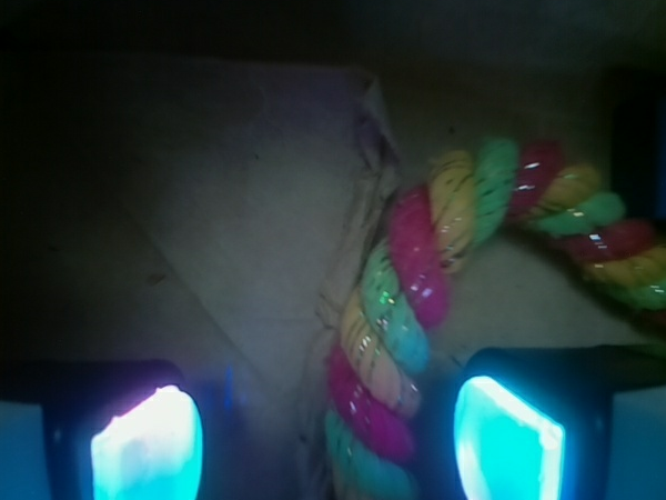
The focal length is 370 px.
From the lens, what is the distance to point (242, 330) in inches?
3.31

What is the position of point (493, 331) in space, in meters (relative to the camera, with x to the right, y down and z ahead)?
(0.040, 0.021, 0.093)

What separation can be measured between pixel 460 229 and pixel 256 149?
5.0cm

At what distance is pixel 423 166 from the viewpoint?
0.298 ft

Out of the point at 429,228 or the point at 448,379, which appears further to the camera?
the point at 448,379

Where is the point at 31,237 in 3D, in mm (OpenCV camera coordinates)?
(-74, -3, 82)

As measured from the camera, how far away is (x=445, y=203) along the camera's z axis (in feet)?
0.217

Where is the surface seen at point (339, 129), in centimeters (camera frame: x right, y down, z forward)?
(0.2, -2.9, 8.8)

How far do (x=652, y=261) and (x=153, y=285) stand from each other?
0.115 m

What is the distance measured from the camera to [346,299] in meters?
0.076

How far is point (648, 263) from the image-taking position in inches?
3.16

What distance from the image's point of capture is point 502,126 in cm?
9.3

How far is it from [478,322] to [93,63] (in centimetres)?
11.8

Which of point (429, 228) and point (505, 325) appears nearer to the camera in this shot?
point (429, 228)

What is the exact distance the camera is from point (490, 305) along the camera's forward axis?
93 millimetres

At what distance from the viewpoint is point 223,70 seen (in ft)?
0.288

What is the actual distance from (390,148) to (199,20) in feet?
0.177

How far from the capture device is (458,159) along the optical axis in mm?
70

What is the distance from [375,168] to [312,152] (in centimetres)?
1.6

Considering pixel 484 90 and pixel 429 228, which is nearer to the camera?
pixel 429 228

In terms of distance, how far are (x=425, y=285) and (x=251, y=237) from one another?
4.2 cm
